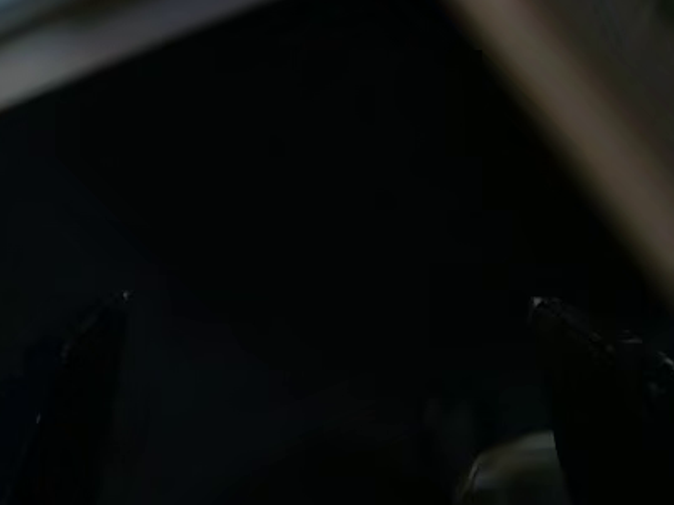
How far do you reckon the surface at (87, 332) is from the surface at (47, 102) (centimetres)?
around 32.9cm
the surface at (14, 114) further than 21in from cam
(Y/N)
N
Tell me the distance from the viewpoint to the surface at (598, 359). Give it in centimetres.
around 9.0cm
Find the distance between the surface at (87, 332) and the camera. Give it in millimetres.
around 85mm
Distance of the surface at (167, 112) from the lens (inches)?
around 14.7in
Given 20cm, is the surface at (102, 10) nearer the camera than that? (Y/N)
N
